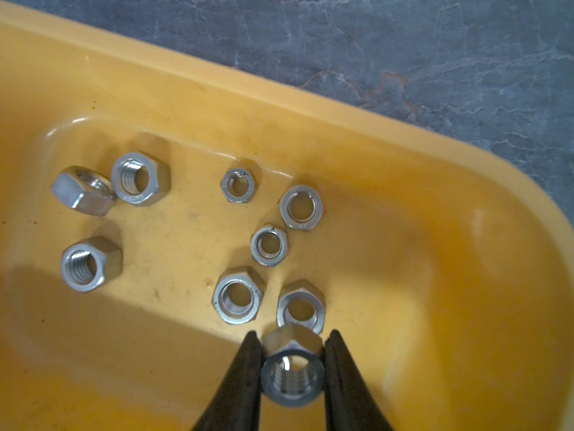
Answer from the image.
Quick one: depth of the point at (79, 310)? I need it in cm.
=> Roughly 13.7 cm.
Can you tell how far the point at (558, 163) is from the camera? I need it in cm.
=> The depth is 12.0 cm.
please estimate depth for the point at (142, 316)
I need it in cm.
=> The camera is 13.4 cm from the point at (142, 316).
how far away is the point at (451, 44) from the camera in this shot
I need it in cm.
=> 12.0 cm from the camera.
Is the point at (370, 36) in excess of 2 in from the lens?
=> yes
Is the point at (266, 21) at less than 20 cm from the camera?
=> yes
